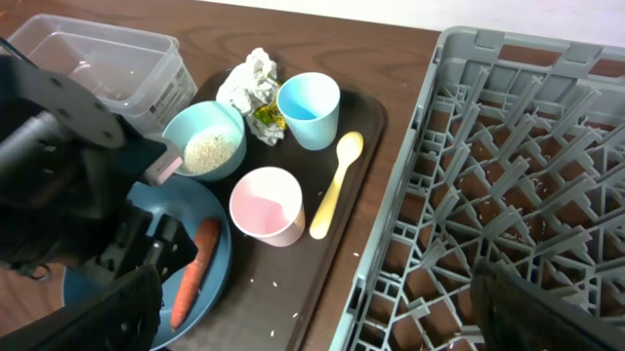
Measuring x from the photo's centre, increasing to the left, is the rice's horizontal error negative or positive?
Options: positive | negative
positive
If the photo were rotated a quarter turn clockwise, would the rice end up nearer the top or bottom?
Options: top | bottom
top
